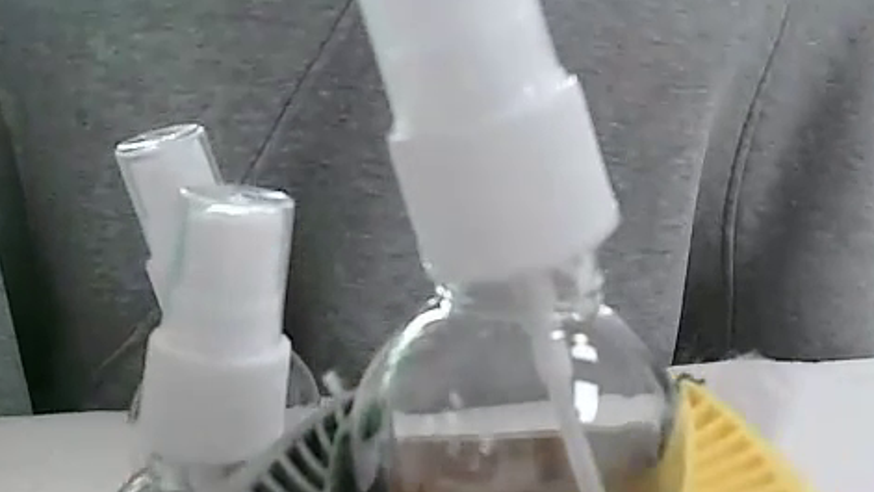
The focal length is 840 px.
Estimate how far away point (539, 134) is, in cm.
9.2
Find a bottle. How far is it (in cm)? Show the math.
Pixel: (216, 355)
Edge pixels: (144, 374), (285, 408)
Apparent size = √((285 − 144)² + (408 − 374)²) = 145 px
Real size ≈ 2.4 cm
Distance = focal length × real size / apparent size = 840 × 2.4 / 145 = 13.9 cm
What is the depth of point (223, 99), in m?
0.339
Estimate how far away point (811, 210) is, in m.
0.433
